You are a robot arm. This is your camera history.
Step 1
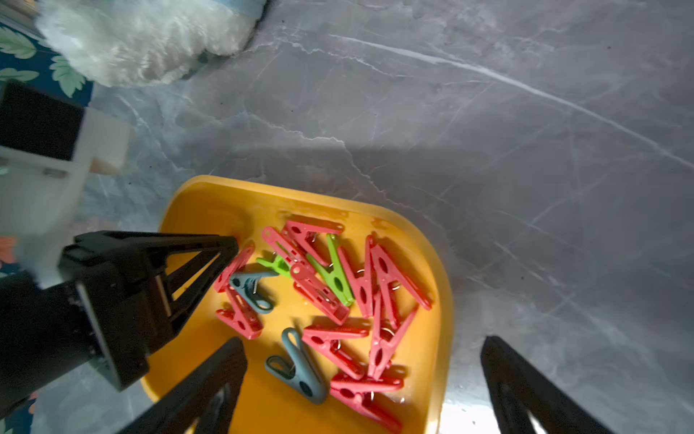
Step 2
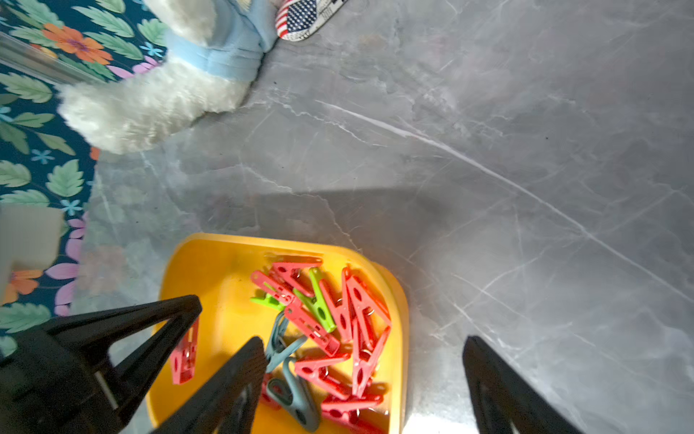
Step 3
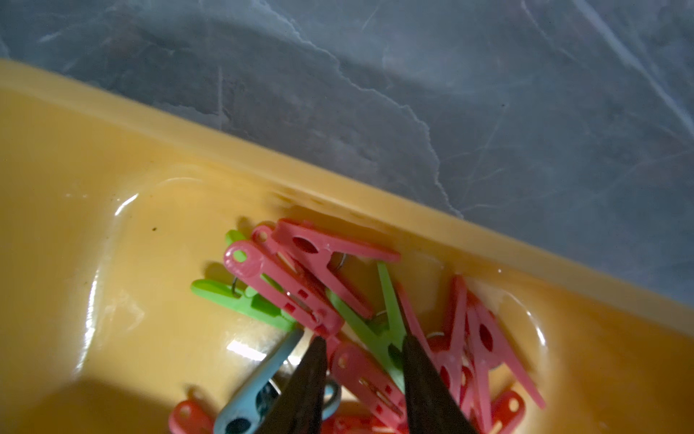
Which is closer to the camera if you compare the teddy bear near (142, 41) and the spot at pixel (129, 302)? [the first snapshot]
the spot at pixel (129, 302)
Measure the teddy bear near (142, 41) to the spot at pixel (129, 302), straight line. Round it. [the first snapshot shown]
~22cm
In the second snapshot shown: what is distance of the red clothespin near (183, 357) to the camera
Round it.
~19cm
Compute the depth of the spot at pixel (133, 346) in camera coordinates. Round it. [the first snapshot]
~12cm
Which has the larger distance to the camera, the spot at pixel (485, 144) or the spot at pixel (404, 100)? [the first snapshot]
the spot at pixel (404, 100)
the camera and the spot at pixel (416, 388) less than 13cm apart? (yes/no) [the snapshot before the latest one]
no
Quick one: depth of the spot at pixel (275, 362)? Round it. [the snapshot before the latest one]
~23cm
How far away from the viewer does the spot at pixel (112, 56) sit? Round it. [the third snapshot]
~12cm
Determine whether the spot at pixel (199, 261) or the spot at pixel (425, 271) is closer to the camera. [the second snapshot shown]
the spot at pixel (425, 271)
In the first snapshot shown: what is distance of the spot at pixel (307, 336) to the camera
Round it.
~19cm
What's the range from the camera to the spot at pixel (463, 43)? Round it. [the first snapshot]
~19cm
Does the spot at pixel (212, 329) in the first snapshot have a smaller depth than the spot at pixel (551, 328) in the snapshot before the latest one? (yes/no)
no
